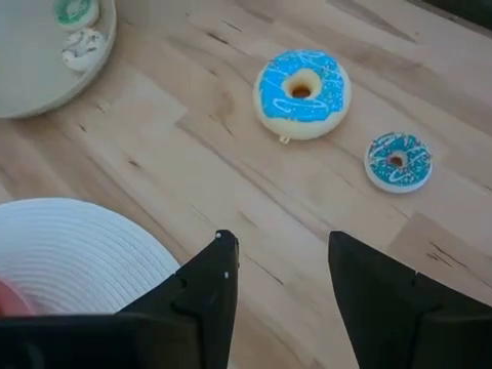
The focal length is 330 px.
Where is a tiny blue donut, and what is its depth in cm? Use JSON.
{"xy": [398, 155], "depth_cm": 25.6}
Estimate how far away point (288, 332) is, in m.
0.239
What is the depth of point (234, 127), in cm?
30.6
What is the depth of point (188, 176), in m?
0.296
